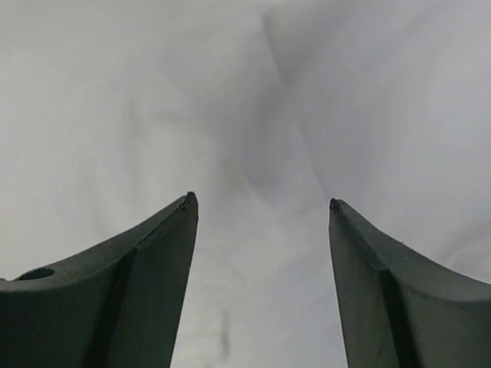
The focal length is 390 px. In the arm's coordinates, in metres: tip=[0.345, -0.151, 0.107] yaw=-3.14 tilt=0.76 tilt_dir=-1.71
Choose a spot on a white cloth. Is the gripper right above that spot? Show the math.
White cloth: at (273, 68)
Spot straight below the gripper: (249, 166)
Gap right in the picture ≈ 0.015 m
Gap up in the picture ≈ 0.062 m
Picture right, in the arm's axes = (cos(yaw), sin(yaw)) = (cos(-3.14), sin(-3.14)) = (-1.000, -0.002)
Picture up, in the arm's axes = (-sin(yaw), cos(yaw)) = (0.002, -1.000)
Move = gap right × picture right + gap up × picture up = 0.015 × (-1.000, -0.002) + 0.062 × (0.002, -1.000) = (-0.015, -0.062) m
Target = tip + move = (0.345, -0.151) + (-0.015, -0.062) = (0.330, -0.213) m
Length of the move = √((-0.015)² + (-0.062)²) = 0.064 m
Lined up (within 0.02 m)? 0.064 ≥ 0.02, so no
